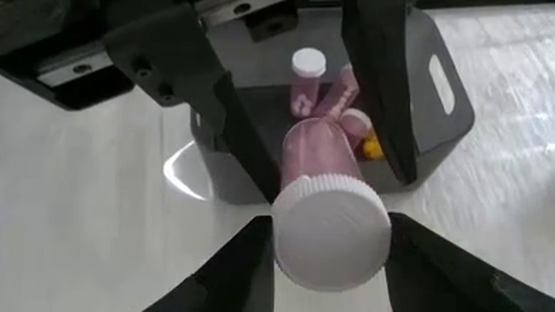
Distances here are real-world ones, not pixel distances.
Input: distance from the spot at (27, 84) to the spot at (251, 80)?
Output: 26.5 centimetres
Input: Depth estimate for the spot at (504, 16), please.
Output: 48.3 centimetres
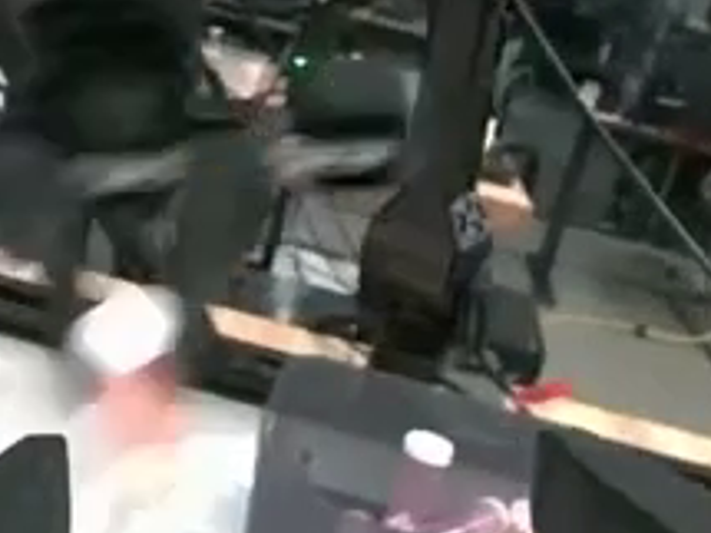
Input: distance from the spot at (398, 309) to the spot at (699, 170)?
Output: 307.1 centimetres
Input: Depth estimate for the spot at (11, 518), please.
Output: 8.2 centimetres
